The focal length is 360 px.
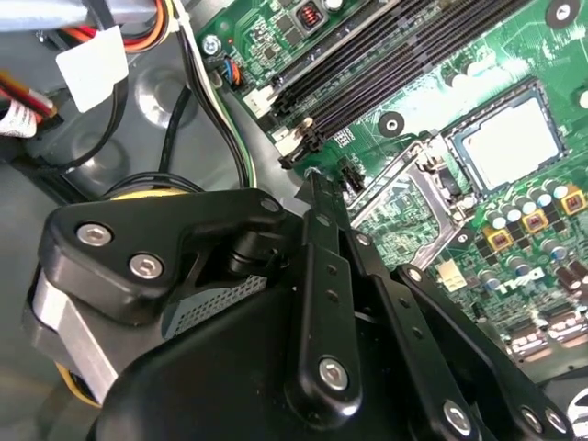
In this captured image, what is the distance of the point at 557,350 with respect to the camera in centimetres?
21.8

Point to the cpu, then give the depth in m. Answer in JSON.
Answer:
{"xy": [510, 138], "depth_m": 0.159}

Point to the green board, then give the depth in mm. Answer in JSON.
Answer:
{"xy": [432, 56], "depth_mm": 147}

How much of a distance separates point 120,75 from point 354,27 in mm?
87

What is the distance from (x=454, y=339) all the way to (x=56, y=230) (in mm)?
101

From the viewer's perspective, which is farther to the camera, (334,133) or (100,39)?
(334,133)

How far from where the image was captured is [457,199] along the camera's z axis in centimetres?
18.0

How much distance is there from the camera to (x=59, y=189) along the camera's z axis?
192 millimetres

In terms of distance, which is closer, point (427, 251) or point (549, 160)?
point (549, 160)

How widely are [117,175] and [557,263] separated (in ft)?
0.811

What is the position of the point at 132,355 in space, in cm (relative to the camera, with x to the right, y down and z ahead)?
(-3.0, 2.5, 6.7)

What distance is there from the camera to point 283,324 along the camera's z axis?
7.8cm

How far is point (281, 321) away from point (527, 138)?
0.145 meters

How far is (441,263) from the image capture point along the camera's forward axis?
0.664 ft

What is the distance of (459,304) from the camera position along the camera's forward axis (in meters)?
0.216

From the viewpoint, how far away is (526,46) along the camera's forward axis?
14.7cm

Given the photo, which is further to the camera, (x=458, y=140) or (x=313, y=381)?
(x=458, y=140)

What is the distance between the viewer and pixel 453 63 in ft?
0.497

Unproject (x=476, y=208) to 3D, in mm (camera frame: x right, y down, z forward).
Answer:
(93, -5, 185)
